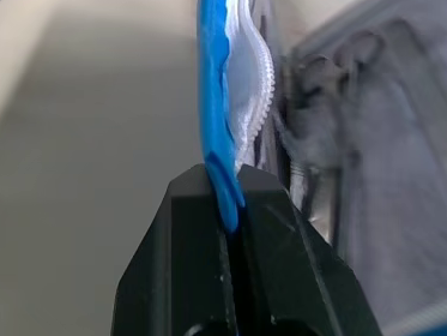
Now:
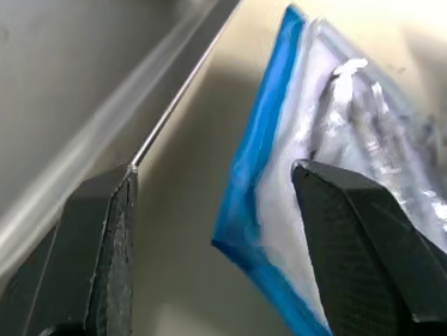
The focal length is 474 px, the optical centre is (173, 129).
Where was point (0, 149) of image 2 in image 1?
out of view
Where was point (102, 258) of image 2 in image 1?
on the gripper
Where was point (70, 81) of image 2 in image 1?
out of view
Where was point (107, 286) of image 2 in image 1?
on the gripper
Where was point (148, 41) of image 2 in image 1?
out of view
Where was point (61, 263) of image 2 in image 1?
on the gripper
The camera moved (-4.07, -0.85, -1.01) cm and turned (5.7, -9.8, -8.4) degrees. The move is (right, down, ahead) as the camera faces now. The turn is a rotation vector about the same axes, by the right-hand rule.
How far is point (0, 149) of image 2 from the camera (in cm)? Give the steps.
Same point in image 1: out of view, so can't triangulate
Depth ≈ 16.6 cm
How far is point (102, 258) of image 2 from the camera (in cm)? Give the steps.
Same point in image 1: it moves with the camera, so can't triangulate
Depth ≈ 6.5 cm
